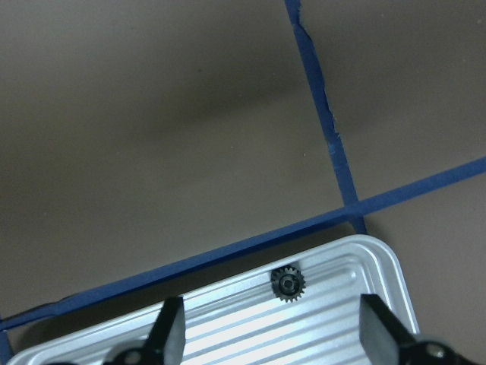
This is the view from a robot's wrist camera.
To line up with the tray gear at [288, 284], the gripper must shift right.
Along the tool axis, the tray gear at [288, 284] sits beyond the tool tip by 2.3 in.
